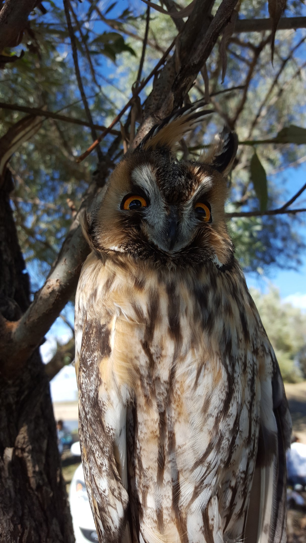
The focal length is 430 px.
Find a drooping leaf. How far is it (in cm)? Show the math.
Position in the image: (259, 181)
Edges: (254, 152), (264, 210)
Apparent size = sqrt((264 - 254)^2 + (210 - 152)^2) = 59 px
True size ≈ 4.0 cm
Depth = focal length * true size / apparent size = 430 * 4.0 / 59 = 29.2 cm
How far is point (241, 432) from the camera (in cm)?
21.9
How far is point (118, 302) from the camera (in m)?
0.210
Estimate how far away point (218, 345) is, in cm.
21.2
